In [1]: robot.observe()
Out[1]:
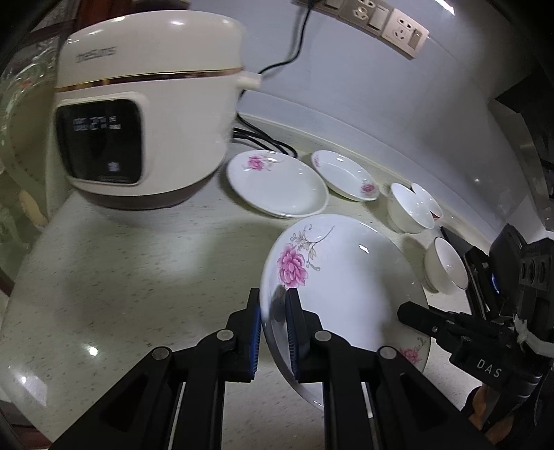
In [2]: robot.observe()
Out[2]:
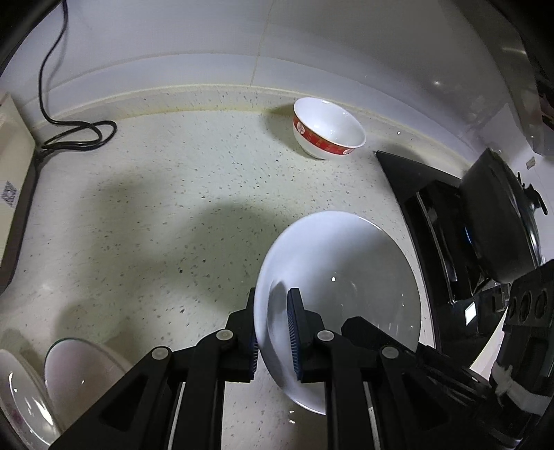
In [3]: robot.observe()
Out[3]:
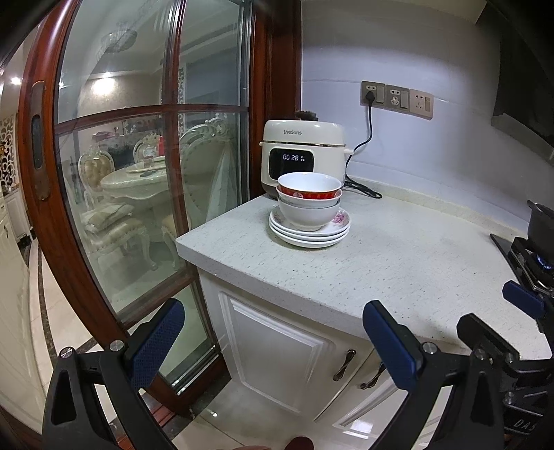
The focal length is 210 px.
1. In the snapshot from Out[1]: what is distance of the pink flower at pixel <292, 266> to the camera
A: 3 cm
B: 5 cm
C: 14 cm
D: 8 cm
C: 14 cm
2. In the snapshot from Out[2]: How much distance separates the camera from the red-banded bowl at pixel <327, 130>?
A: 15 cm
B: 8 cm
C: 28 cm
C: 28 cm
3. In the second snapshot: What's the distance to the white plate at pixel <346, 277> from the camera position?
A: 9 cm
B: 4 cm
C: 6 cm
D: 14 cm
D: 14 cm
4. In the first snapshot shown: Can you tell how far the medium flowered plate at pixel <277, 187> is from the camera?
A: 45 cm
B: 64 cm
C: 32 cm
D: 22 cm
C: 32 cm
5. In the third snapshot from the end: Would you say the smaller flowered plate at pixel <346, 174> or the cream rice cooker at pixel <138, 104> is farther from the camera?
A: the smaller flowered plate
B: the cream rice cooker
A: the smaller flowered plate
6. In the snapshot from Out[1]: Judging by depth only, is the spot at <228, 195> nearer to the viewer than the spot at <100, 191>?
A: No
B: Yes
A: No
